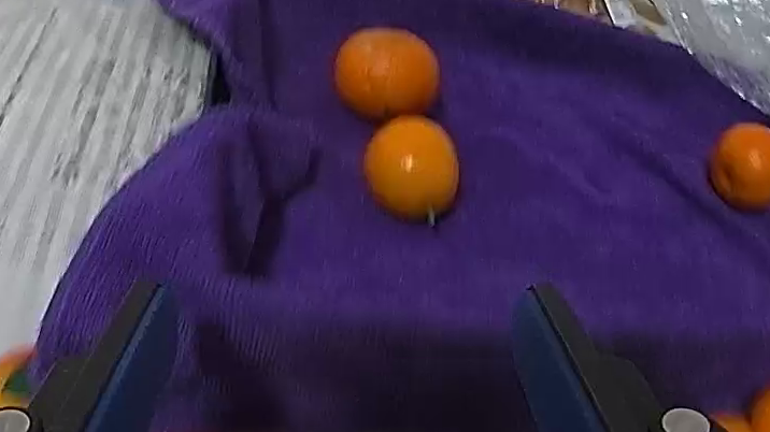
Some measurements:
Operator: Quick check: the blemished orange at x=412, y=157 wider than 62 mm? Answer yes or no.
Robot: No.
Operator: Distance from the blemished orange at x=412, y=157 to the purple towel at x=329, y=317?
Robot: Around 80 mm.
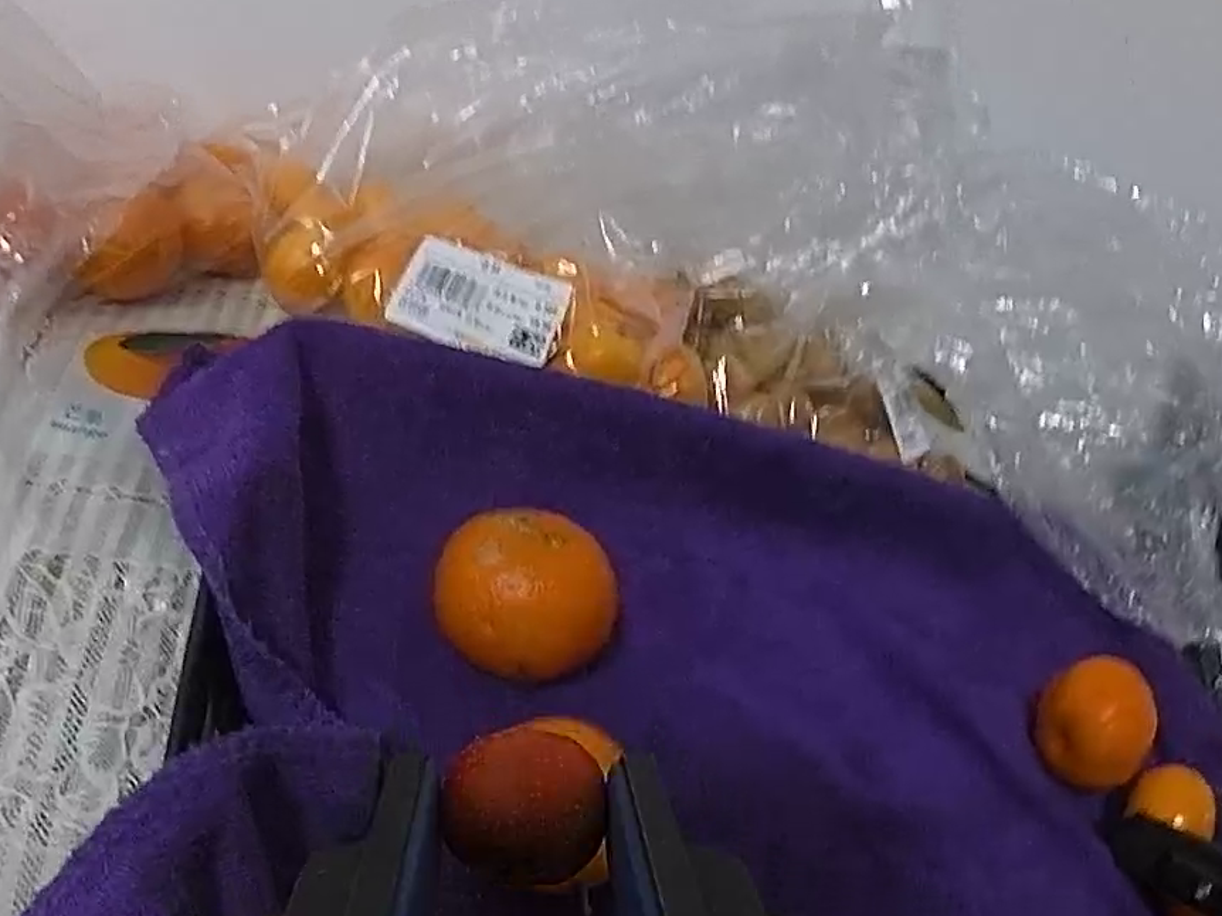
Operator: Quick check: the big orange fruit at x=522, y=580 wider than 60 mm? Answer yes or no.
Robot: No.
Operator: Distance from the purple fleece towel at x=830, y=658 to the big orange fruit at x=522, y=580?
Robot: Around 110 mm.
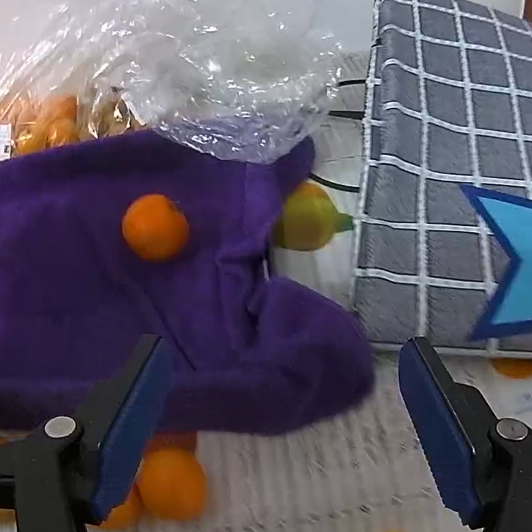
Operator: Quick check: the orange at x=154, y=225 wider than 92 mm? Answer yes or no.
Robot: No.
Operator: Distance from the orange at x=154, y=225 to the grey checked cushion at x=478, y=97?
Robot: Around 252 mm.
